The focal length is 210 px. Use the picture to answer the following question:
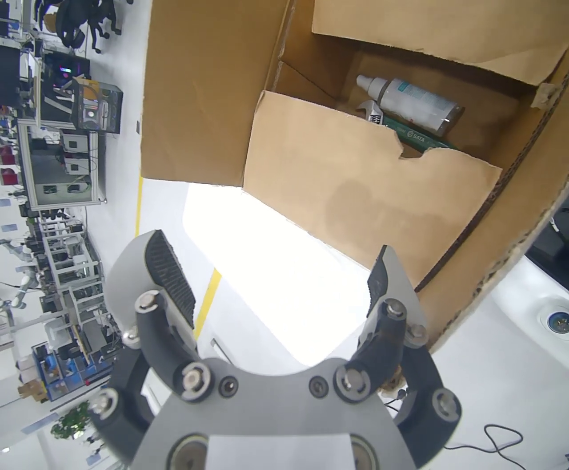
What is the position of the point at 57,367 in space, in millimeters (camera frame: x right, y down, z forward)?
(-4463, 2647, 3914)

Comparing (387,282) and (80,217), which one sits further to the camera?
(80,217)

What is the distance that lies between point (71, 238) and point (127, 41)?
13.321 feet

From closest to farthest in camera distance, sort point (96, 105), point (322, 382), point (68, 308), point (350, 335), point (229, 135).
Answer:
point (322, 382), point (229, 135), point (350, 335), point (96, 105), point (68, 308)

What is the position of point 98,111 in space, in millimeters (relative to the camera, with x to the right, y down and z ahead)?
(-1895, -1333, 2131)

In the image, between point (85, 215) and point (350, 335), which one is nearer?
point (350, 335)

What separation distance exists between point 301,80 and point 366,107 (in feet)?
0.380

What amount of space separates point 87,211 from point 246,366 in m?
4.388

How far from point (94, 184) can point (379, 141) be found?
3.805 metres

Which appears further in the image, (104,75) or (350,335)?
(104,75)

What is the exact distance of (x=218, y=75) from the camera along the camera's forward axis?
0.686 ft

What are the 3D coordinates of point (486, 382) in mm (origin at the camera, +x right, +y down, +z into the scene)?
(806, 558, 734)

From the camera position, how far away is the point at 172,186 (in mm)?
1880

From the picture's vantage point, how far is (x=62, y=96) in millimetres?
2008

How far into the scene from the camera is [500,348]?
0.699 m

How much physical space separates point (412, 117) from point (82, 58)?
419.9 centimetres

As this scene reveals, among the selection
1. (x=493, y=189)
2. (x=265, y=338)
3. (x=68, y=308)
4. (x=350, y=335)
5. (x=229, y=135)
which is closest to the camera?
(x=493, y=189)

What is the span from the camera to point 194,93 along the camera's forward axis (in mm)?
207

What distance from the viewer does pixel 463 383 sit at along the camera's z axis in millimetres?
786

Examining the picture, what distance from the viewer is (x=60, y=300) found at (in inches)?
152.18

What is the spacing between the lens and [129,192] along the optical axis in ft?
8.268

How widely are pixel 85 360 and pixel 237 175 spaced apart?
6310mm

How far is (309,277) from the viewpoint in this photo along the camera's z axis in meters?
0.447
